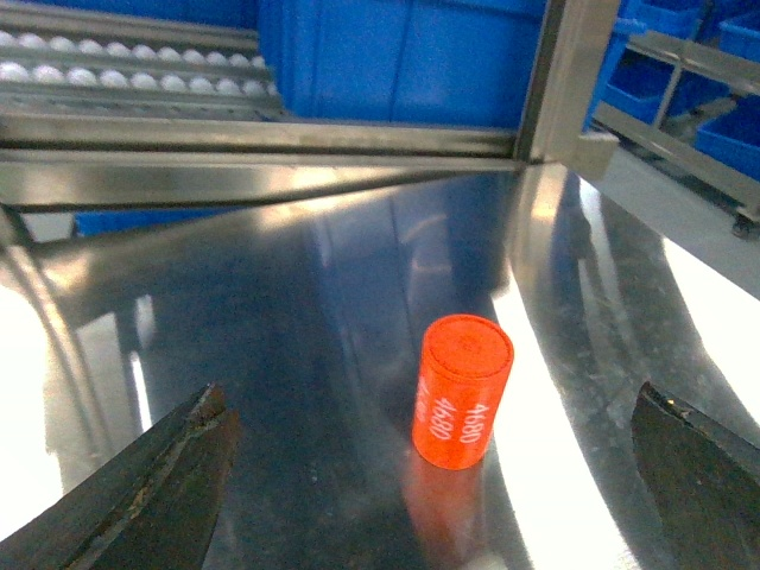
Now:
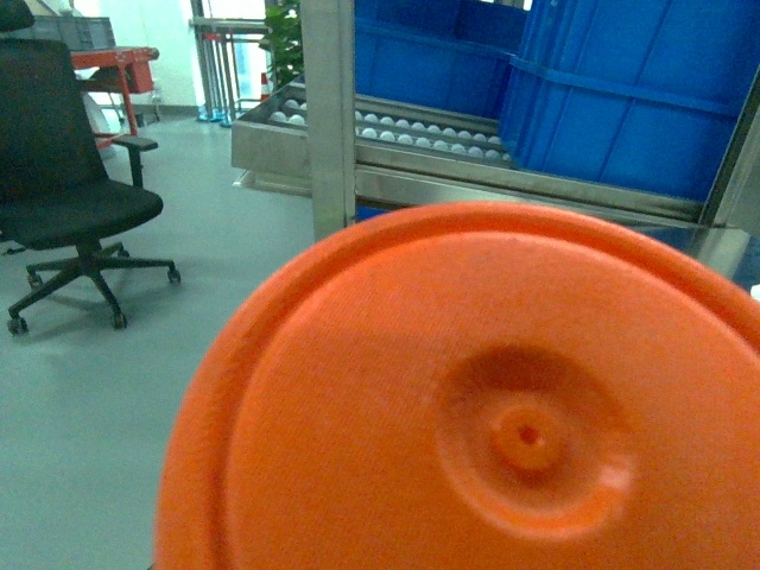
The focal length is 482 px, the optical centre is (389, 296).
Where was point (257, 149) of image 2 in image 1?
out of view
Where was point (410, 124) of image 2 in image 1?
[129, 48]
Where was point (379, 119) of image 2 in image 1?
[77, 45]
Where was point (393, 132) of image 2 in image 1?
[95, 69]
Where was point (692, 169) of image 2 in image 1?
[499, 88]
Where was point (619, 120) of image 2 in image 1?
[400, 31]
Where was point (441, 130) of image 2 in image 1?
[179, 53]
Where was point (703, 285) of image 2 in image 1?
moved
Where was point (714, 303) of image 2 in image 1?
moved
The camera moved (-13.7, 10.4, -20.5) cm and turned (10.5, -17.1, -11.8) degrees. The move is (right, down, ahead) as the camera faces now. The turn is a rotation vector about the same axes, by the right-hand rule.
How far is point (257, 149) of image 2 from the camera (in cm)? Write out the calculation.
Match in image 1: out of view, so can't triangulate
Depth by eye ≈ 73.4 cm
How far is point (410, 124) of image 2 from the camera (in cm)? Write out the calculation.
Match in image 1: (129, 48)
Lens distortion: small
With the camera's turn undone = (129, 48) rotated by (-10.5, 17.1, 11.8) degrees = (342, 141)
Parallax in x = 342 − 410 = -68 px
Pixels from centre = 342 − 389 = -47 px
Depth = (focal length × move right − pixels from centre × move ahead) ÷ parallax = (482 × (-13.7) − (-47) × (-20.5)) ÷ (-68) = (-6603.4 − 963.5) ÷ (-68) = -7566.9 ÷ (-68) = 111.3 cm
